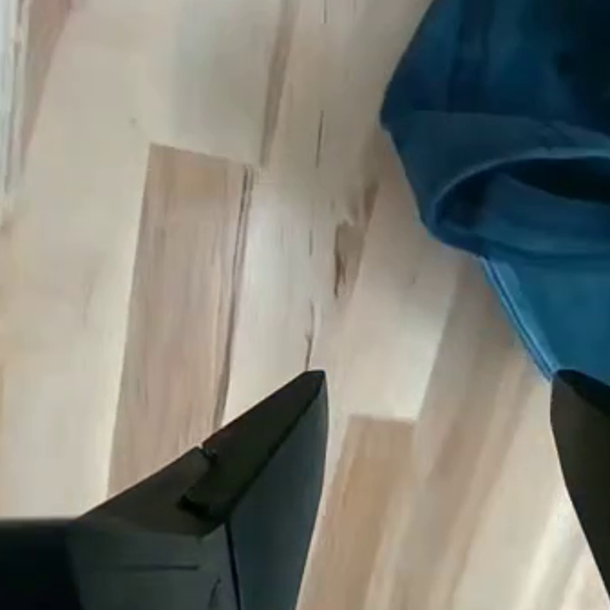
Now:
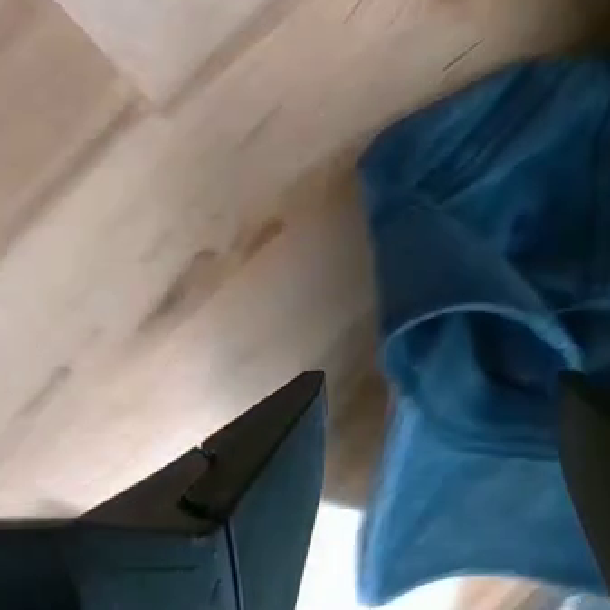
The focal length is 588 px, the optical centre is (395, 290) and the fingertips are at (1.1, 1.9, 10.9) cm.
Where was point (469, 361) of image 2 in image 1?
[548, 199]
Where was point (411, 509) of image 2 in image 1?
[582, 336]
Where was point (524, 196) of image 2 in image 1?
[550, 39]
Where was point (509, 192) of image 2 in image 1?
[533, 46]
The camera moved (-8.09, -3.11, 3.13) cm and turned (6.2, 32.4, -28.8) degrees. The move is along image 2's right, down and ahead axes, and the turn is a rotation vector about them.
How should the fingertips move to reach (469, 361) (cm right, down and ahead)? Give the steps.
In image 1: (548, 199)
Lens distortion: small
Corrected for the turn = (548, 199) rotated by (-6.2, -32.4, 28.8) degrees = (230, 263)
Parallax in x = 230 − 469 = -239 px
Pixels from centre = 230 − 395 = -165 px
Depth = (focal length × move right − pixels from centre × move ahead) / parallax = (588 × (-8.09) − (-165) × 3.13) / (-239) = (-4756.92 − (-516.45)) / (-239) = -4240.47 / (-239) = 17.7 cm
Right of the camera = (x − centre x) × depth / focal length = (469 − 395) × 17.7 / 588 = 2.2 cm
Down from the camera = (y − centre y) × depth / focal length = (361 − 290) × 17.7 / 588 = 2.1 cm
Offset = (right, down, depth) − fingertips = (2.2, 2.1, 17.7) − (1.1, 1.9, 10.9) = (1.1, 0.2, 6.8) cm
Between the fingers? no
